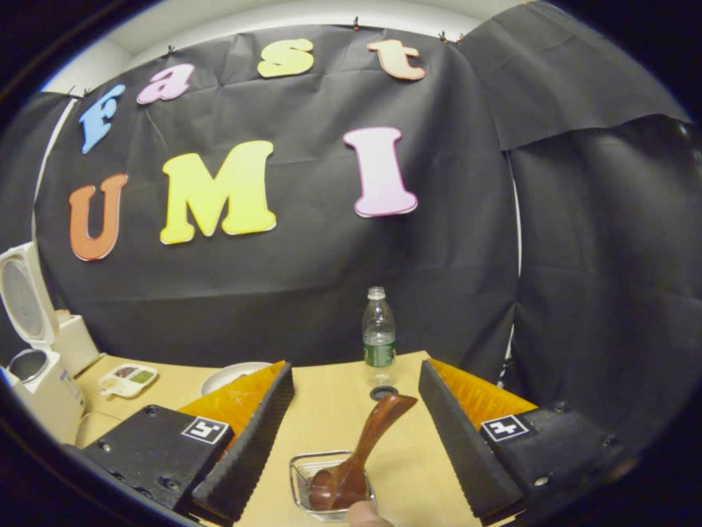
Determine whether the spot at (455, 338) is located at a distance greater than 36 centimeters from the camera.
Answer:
yes
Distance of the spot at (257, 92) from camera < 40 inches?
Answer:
yes
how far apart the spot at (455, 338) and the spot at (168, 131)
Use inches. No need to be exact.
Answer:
47 inches
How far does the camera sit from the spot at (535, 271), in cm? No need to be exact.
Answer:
67 centimeters
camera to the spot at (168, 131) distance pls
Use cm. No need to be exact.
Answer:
54 centimeters
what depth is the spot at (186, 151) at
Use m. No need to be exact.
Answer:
0.57 meters
